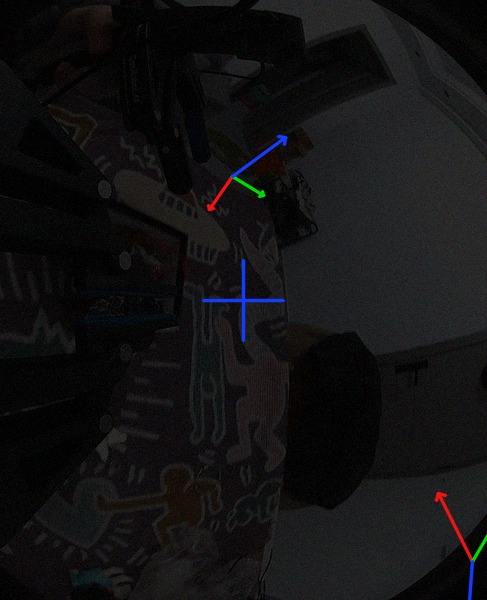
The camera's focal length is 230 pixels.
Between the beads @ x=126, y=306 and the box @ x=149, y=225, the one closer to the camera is the beads.
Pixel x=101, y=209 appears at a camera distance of 0.07 m.
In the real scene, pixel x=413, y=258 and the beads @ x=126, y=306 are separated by 1.73 m, point to point.
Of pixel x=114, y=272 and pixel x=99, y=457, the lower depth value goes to pixel x=114, y=272.
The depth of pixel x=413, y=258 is 1.27 m.
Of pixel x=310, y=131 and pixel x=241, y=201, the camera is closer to pixel x=241, y=201.
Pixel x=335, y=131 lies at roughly 1.86 m from the camera.
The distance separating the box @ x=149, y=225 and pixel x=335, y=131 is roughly 2.63 m.
